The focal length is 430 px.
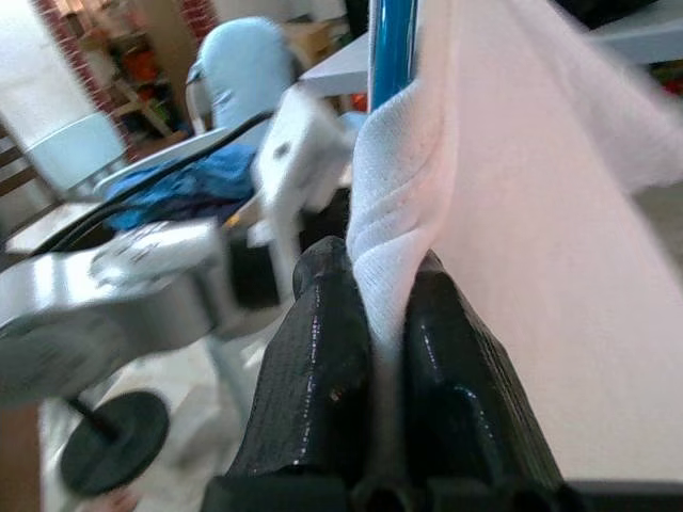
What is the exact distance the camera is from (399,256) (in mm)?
67

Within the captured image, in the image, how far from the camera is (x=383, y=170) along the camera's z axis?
0.07 meters

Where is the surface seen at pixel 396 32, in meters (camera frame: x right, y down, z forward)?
(0.009, -0.036, 0.072)

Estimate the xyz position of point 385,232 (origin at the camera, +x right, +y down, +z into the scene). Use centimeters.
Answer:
(0.7, -0.3, 6.8)

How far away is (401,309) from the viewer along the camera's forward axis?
0.216 ft

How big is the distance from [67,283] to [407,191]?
0.21m

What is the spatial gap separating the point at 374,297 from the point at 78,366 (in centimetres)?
20.5

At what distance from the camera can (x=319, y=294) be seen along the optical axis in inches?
2.64

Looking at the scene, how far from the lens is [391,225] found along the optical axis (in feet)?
0.22

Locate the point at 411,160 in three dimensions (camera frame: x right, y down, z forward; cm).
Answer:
(1.1, -1.4, 6.8)

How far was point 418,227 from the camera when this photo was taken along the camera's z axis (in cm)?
6.9

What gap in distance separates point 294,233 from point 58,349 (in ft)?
0.42

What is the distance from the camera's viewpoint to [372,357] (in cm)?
6.3

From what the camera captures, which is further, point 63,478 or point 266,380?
point 63,478

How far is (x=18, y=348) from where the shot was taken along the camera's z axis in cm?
20.2

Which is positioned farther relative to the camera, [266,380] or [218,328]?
[218,328]

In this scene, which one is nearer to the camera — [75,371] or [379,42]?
[379,42]

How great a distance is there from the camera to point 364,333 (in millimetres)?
62

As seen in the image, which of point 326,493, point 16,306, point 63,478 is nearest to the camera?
point 326,493

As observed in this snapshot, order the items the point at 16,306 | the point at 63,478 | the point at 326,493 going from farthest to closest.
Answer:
the point at 63,478 > the point at 16,306 > the point at 326,493

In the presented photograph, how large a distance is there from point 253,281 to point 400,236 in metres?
0.17

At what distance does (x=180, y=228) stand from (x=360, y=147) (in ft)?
0.59

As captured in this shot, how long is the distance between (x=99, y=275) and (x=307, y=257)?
0.588ft
